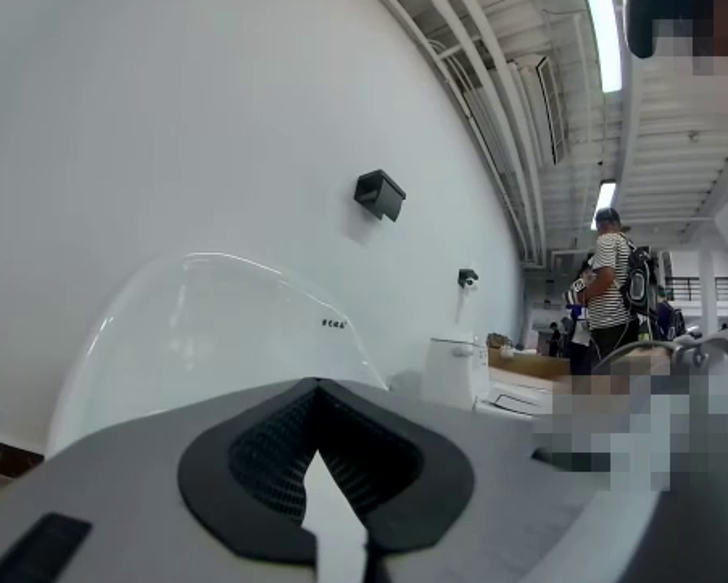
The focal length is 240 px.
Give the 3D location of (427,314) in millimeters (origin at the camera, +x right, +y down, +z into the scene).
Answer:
(320, 119, 1237)

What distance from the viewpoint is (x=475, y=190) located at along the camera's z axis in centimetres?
186.5

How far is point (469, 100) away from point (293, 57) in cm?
191.3

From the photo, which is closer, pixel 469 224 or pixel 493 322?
pixel 469 224

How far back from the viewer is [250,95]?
1.638ft

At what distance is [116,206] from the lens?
0.309m

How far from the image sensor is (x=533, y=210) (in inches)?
117.90

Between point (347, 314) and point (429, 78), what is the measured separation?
178.2 centimetres

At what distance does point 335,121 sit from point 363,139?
14.5 centimetres

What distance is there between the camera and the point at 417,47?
4.334 feet

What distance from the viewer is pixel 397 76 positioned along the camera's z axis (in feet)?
3.474

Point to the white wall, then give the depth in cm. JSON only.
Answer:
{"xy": [126, 97], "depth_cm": 26.9}

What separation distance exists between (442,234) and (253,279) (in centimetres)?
123.9

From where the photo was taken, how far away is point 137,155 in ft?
1.058

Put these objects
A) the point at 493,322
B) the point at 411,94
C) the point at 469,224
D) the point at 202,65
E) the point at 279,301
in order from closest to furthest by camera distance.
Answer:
the point at 279,301
the point at 202,65
the point at 411,94
the point at 469,224
the point at 493,322

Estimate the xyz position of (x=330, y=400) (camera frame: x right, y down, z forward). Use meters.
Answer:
(-0.013, 0.046, 0.100)

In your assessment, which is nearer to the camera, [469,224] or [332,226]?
[332,226]

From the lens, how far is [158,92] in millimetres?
322
